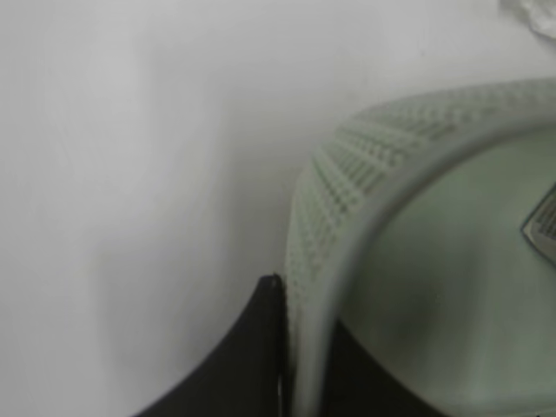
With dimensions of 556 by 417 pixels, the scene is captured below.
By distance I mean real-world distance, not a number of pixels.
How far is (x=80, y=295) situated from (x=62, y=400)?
1.96 inches

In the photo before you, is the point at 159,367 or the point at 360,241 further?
the point at 159,367

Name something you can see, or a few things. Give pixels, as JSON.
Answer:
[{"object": "basket wall", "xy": [365, 166]}]

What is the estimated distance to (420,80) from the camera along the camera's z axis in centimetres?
16.1

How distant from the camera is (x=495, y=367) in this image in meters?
0.175

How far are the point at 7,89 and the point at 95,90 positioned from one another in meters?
0.028

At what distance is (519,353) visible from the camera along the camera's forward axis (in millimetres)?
175

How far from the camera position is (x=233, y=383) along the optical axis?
0.070 m

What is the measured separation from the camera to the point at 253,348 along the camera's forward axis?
0.266ft

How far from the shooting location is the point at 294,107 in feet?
0.516

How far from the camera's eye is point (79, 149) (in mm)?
151

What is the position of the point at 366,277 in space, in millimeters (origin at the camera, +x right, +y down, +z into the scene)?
(33, 31, 159)

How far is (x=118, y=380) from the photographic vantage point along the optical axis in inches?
7.08

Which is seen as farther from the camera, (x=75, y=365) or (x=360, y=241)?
(x=75, y=365)

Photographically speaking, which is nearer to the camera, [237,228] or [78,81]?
[78,81]

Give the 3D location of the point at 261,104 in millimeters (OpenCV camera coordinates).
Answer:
(-6, -33, 155)

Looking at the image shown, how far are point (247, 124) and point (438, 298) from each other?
9.8cm

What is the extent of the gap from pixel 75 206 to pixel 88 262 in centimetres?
2.3
